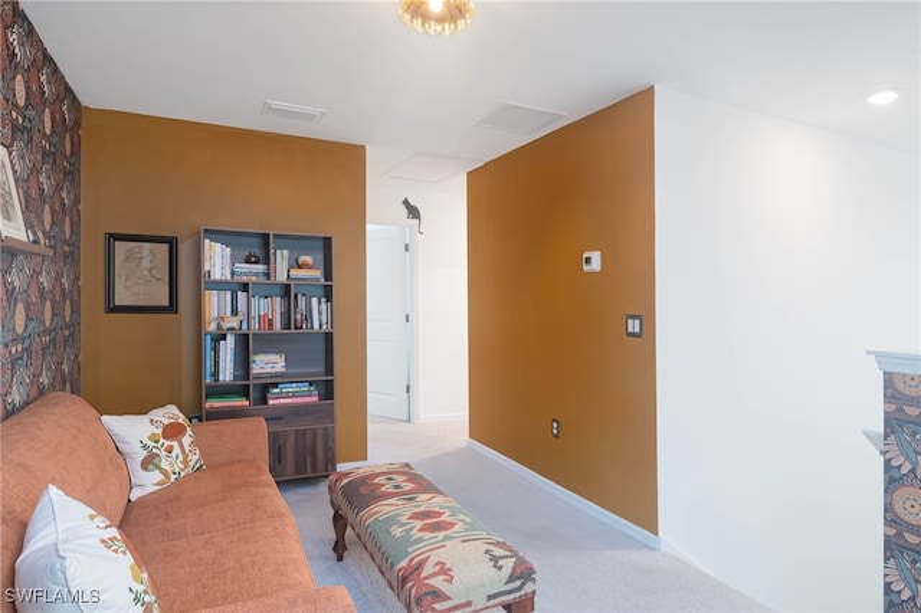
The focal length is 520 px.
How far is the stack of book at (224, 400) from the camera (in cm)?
331.1
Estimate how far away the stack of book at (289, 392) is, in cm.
348.4
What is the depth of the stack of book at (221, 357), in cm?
328.3
